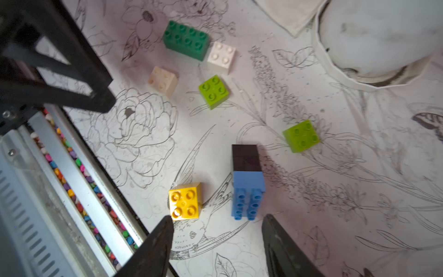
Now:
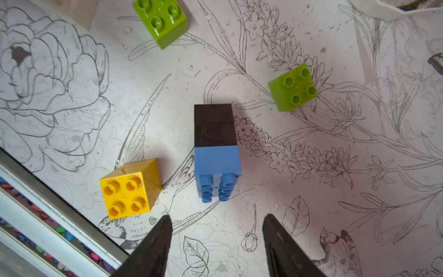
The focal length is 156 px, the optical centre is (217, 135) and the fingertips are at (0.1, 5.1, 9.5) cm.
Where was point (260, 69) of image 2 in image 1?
[276, 123]
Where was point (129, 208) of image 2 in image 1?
[185, 213]
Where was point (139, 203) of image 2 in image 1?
[193, 209]
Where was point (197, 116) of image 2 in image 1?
[234, 151]
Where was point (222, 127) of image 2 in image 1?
[251, 159]
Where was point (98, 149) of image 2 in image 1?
[162, 173]
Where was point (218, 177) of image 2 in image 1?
[249, 191]
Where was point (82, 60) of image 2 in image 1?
[162, 115]
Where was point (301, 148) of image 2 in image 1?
[313, 182]
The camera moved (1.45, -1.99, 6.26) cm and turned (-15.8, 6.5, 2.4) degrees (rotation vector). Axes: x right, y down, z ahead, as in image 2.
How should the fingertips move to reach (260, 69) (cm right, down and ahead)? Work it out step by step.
In image 1: (276, 123)
Lens distortion: small
Without the rotation = (276, 123) rotated by (15.8, -6.5, -2.4) degrees = (258, 77)
Shift in y = 77 - 69 = 8 px, too small to triangulate
Depth by eye ~ 15.7 cm
Right of the camera ~ 4.3 cm
Down from the camera ~ -6.2 cm
From the fingertips = (right, down, depth) - fingertips = (4.3, -6.2, 15.7) - (0.1, 5.1, 9.5) = (4.2, -11.3, 6.2) cm
Between the fingers? no
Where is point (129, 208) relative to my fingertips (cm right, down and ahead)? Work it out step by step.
In image 1: (185, 213)
Lens distortion: small
Without the rotation = (185, 213) rotated by (15.8, -6.5, -2.4) degrees = (172, 167)
Shift in x = 172 - 129 = 43 px
Pixels from centre = 172 - 217 = -45 px
Depth = (focal length * move right - pixels from centre * move ahead) / shift = (156 * 1.45 - (-45) * 6.26) / 43 = (226.2 - (-281.7)) / 43 = 507.9 / 43 = 11.8 cm
Right of the camera ~ -6.7 cm
Down from the camera ~ 5.2 cm
From the fingertips = (right, down, depth) - fingertips = (-6.7, 5.2, 11.8) - (0.1, 5.1, 9.5) = (-6.8, 0.1, 2.3) cm
Between the fingers? no
